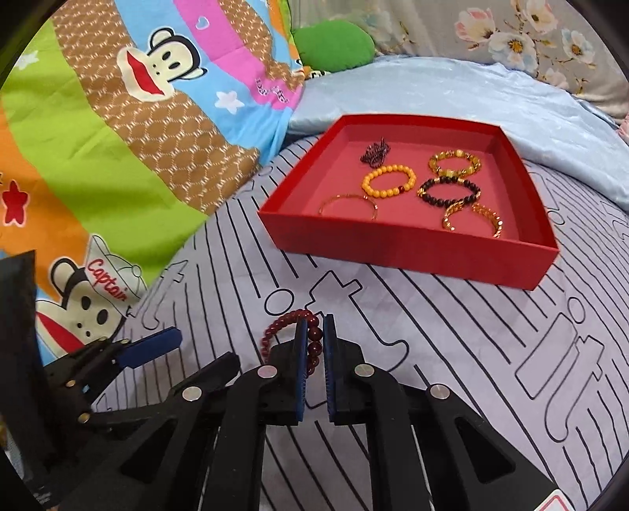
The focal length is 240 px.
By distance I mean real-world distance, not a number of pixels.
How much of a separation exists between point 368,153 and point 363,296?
0.681 feet

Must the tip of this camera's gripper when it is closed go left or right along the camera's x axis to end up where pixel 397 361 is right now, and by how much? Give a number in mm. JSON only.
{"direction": "right", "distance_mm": 53}

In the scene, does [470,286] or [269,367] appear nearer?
[269,367]

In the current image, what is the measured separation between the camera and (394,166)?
27.3cm

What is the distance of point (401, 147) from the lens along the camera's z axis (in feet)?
1.007

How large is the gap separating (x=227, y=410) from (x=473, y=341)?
0.157 metres

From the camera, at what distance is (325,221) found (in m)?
0.177

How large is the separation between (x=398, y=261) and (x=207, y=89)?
0.456m

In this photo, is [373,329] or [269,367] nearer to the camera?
[269,367]

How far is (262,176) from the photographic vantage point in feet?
1.134

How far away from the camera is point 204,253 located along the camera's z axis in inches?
10.46

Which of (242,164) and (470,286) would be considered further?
(242,164)

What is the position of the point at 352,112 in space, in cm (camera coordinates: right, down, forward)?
(6.1, -24.9, 34.0)

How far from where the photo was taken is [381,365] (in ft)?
0.485

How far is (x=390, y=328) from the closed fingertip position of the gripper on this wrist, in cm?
6.2

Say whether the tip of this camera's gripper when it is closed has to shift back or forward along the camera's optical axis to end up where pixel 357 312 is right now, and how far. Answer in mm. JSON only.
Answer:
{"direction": "forward", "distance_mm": 48}

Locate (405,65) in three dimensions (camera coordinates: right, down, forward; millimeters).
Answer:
(327, -725, 622)

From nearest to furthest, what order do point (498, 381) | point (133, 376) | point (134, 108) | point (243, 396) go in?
point (243, 396) → point (498, 381) → point (133, 376) → point (134, 108)

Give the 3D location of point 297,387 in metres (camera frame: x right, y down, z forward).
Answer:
(-0.006, 0.040, 0.071)

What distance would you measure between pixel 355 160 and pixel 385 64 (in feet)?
2.420

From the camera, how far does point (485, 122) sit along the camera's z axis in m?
0.263

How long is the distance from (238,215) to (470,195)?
27.8 centimetres

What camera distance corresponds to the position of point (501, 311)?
14.1 cm

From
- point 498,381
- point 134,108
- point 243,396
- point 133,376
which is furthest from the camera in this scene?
point 134,108

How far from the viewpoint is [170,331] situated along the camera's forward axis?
0.162 metres

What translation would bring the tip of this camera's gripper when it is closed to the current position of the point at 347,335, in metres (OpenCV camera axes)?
(0.022, 0.014, 0.039)

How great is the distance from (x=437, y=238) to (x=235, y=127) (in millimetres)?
417
